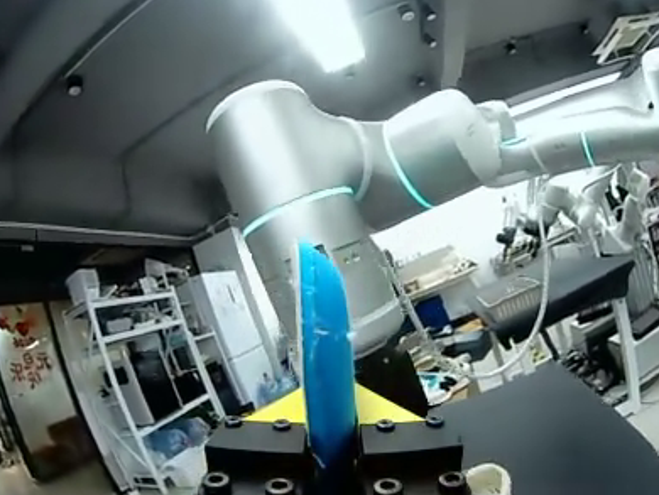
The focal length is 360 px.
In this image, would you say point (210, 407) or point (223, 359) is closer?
point (210, 407)

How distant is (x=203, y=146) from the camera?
419.0 centimetres

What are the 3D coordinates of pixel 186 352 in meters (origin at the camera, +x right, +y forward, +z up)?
(-1.599, 3.647, -1.159)

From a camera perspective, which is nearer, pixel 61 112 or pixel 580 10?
pixel 61 112

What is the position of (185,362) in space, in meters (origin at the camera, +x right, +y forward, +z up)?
(-1.618, 3.614, -1.271)

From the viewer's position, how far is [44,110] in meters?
2.228

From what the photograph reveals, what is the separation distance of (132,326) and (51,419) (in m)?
1.256

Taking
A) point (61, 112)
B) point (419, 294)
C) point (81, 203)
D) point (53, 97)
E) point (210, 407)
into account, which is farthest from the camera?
point (419, 294)

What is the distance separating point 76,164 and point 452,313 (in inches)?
188.18

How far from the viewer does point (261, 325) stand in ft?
16.013

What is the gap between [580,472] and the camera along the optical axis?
0.307 m

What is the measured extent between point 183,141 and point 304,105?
164.55 inches

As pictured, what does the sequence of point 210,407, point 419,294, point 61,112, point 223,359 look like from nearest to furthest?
point 61,112 < point 210,407 < point 223,359 < point 419,294

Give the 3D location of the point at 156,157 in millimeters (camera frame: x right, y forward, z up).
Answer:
(-2137, 3954, 1116)

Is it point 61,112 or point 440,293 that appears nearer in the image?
point 61,112

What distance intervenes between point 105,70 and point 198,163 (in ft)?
7.533

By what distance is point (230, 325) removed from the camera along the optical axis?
4.289 meters

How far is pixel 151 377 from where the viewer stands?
9.523 feet

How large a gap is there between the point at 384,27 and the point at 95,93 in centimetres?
284.7

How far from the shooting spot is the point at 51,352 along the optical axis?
7.950 ft

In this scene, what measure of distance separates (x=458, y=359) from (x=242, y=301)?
370.9 centimetres

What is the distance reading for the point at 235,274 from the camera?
4.966 m

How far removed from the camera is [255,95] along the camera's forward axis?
0.855ft
